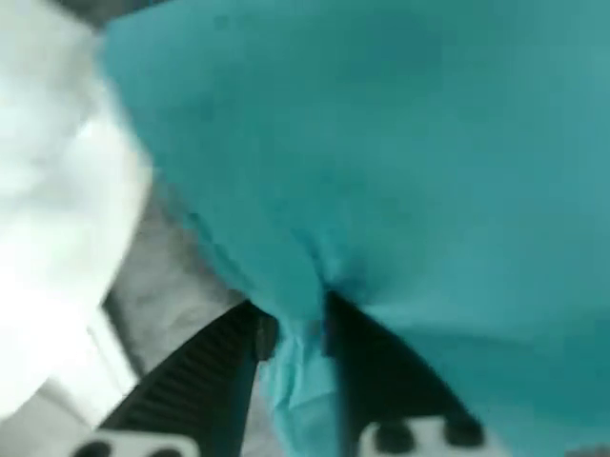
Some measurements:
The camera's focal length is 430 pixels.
* **point <261, 417> vs point <573, 183> closest:** point <573, 183>
* **spatial distance point <573, 183> to point <261, 417>:** 10.8 cm
* **depth to point <298, 141>:** 9.8 cm
* **camera depth of point <463, 34>:** 9.1 cm
